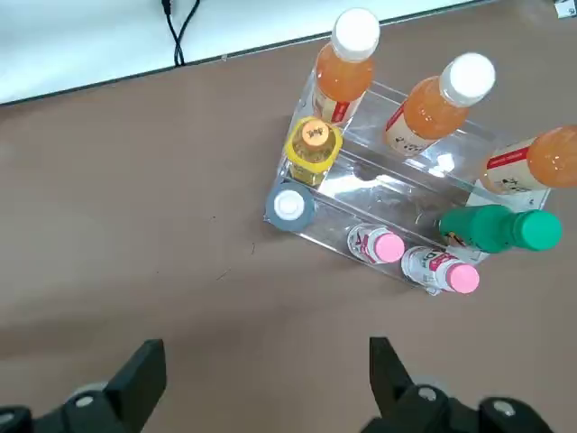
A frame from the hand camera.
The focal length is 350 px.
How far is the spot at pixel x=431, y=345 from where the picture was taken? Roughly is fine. about 0.66 m
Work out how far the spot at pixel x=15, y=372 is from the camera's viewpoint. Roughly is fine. about 0.69 m
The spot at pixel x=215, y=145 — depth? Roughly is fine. about 0.68 m
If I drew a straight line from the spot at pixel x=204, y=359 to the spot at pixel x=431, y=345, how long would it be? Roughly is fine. about 0.44 m
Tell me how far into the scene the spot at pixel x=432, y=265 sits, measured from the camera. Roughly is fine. about 0.52 m
